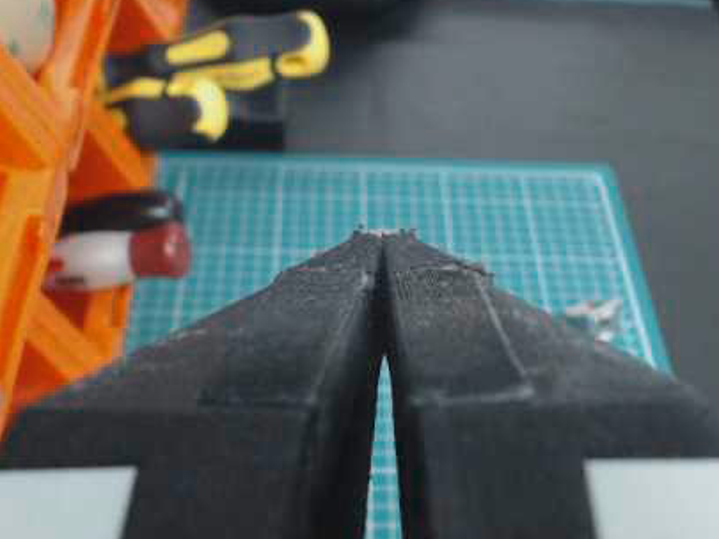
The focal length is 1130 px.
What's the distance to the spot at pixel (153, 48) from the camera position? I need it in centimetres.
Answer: 45.3 cm
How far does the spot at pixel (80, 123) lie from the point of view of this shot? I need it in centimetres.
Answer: 31.4 cm
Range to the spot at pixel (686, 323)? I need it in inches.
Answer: 23.3 in
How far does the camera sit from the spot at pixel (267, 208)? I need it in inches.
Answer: 25.1 in
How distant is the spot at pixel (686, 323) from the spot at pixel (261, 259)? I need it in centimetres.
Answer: 22.8 cm
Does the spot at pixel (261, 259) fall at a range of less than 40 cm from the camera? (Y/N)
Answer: N
